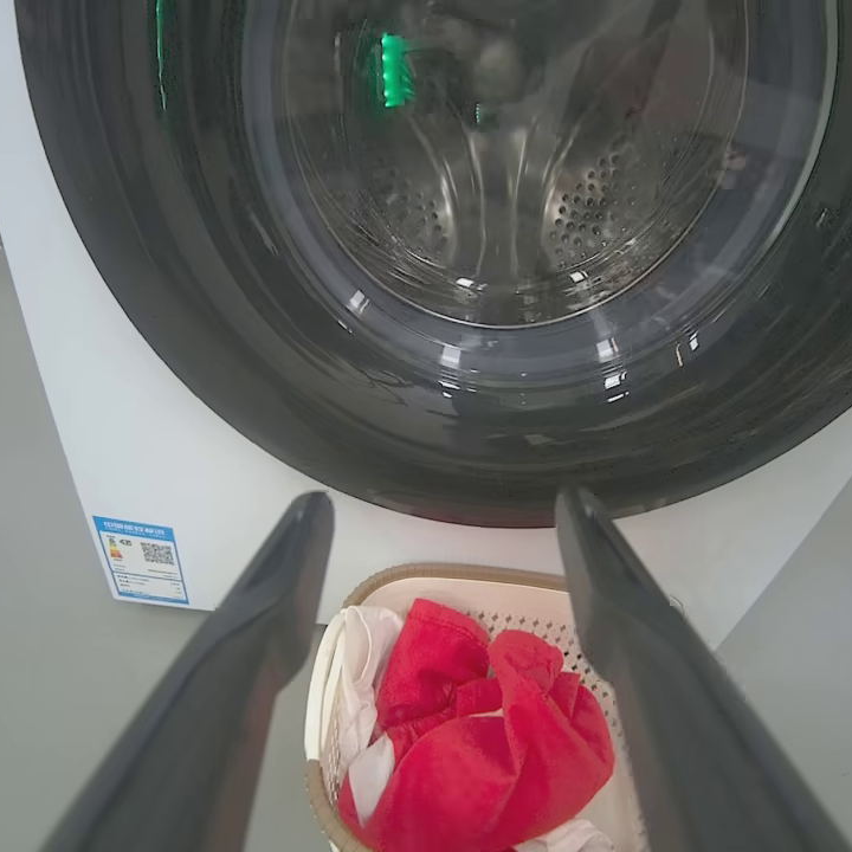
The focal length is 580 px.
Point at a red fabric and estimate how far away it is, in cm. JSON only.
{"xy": [503, 773], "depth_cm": 36.2}
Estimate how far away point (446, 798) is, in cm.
37.7
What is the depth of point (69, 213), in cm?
31.6
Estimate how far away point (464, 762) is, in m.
0.382
